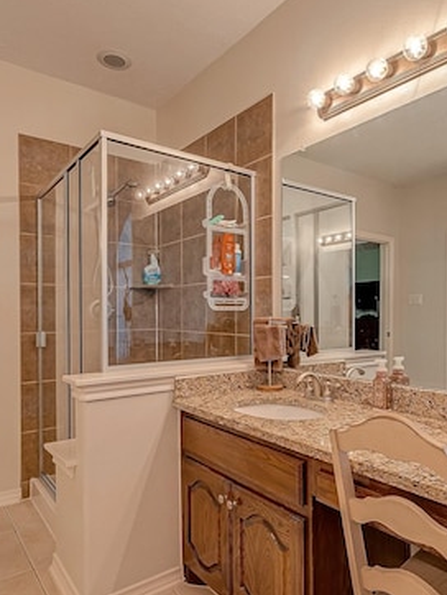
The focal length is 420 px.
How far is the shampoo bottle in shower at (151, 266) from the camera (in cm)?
227.0
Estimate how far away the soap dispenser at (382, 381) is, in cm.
167.2
